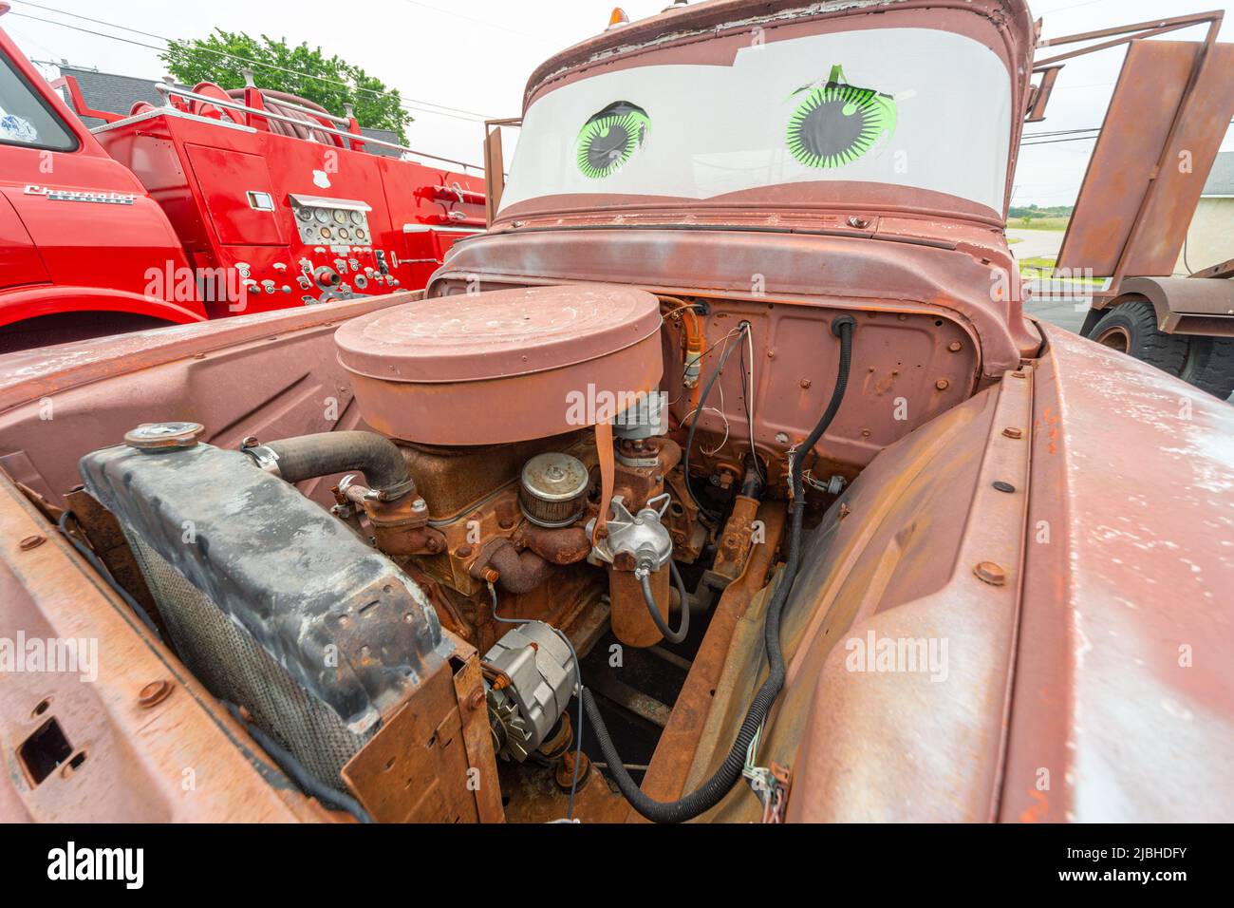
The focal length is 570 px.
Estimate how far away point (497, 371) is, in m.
0.72
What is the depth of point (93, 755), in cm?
47.6
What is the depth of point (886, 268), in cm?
94.2
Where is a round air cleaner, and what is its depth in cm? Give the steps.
Location: (502, 364)
Edges: (352, 376), (658, 346)
Apparent size = √((658 − 352)² + (376 − 346)²) = 307 px
Physical size ≈ 41.2 cm
Depth = focal length × physical size ÷ apparent size = 570 × 41.2 ÷ 307 = 76.5 cm
